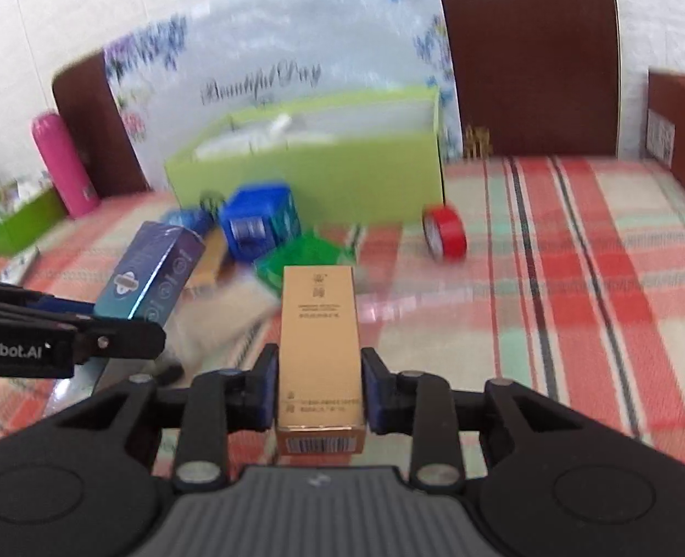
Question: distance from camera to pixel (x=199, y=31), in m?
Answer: 0.438 meters

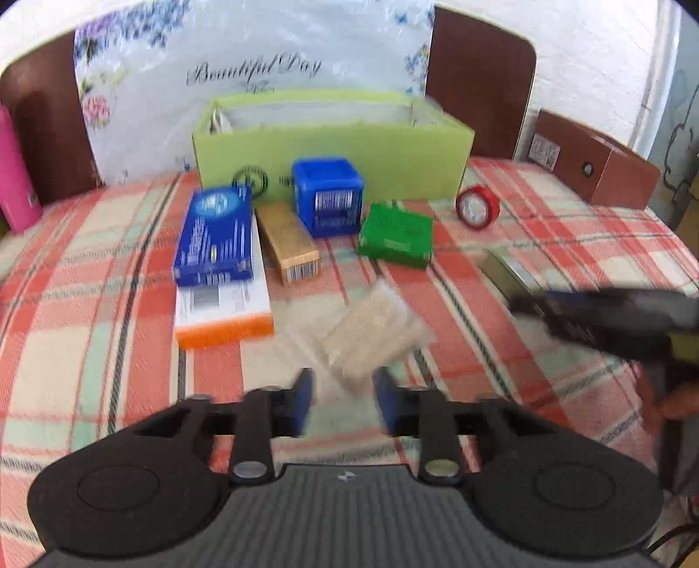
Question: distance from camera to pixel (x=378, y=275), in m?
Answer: 0.262 meters

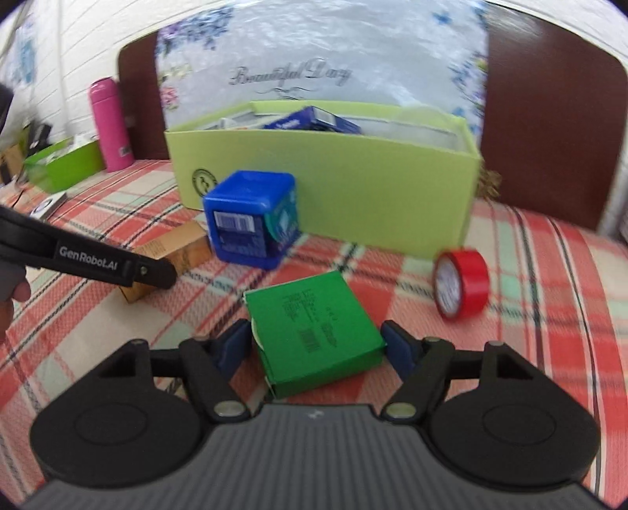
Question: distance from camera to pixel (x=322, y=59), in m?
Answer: 0.295 meters

